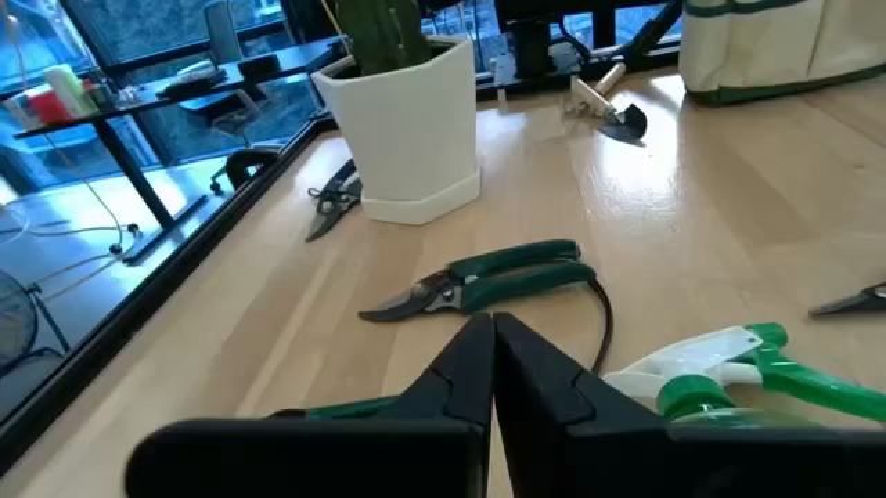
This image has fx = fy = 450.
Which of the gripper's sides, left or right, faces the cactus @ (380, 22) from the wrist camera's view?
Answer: left
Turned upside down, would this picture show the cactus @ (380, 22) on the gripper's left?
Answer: no
